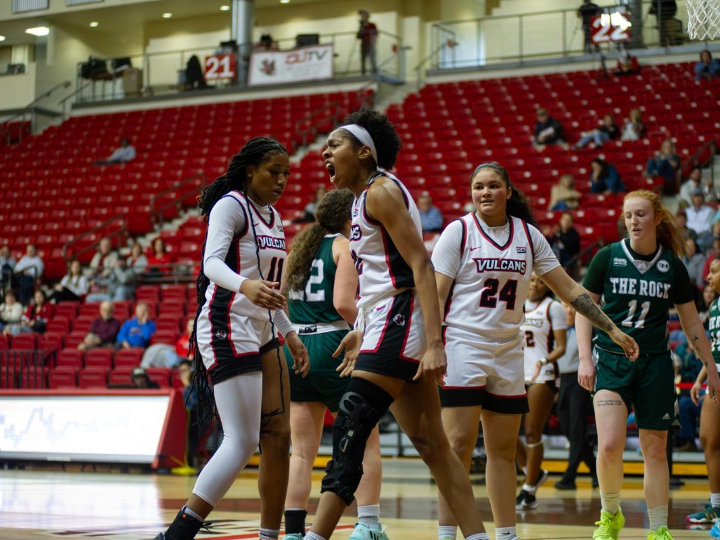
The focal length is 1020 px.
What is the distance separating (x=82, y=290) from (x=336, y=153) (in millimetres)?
15280

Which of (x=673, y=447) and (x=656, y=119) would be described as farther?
(x=656, y=119)

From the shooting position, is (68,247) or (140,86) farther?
(140,86)

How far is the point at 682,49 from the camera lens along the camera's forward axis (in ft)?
72.6

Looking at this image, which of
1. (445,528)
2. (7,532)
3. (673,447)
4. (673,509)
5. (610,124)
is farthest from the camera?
(610,124)

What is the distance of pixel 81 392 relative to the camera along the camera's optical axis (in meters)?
12.5

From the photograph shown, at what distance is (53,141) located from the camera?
89.1 feet

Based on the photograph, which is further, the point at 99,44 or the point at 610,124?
the point at 99,44

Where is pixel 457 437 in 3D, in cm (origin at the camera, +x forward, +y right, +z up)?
(501, 48, -83)

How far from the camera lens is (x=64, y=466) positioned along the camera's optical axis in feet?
41.7

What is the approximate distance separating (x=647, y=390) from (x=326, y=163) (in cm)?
236

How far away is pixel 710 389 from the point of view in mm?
5950

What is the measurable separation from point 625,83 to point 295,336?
1757 centimetres

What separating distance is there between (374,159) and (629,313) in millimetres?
2084

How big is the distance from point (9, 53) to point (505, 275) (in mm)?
29602

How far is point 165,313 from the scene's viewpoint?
16749mm

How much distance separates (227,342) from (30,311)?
14.7 m

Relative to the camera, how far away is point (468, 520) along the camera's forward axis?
4360 mm

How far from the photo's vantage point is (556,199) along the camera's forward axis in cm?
1644

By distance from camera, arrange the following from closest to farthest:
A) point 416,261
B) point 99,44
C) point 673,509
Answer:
point 416,261 → point 673,509 → point 99,44

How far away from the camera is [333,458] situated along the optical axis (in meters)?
4.29

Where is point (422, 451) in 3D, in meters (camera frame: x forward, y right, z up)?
(4.41, 0.27, -0.79)

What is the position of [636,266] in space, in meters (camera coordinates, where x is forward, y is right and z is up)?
(5.82, 1.58, 0.02)
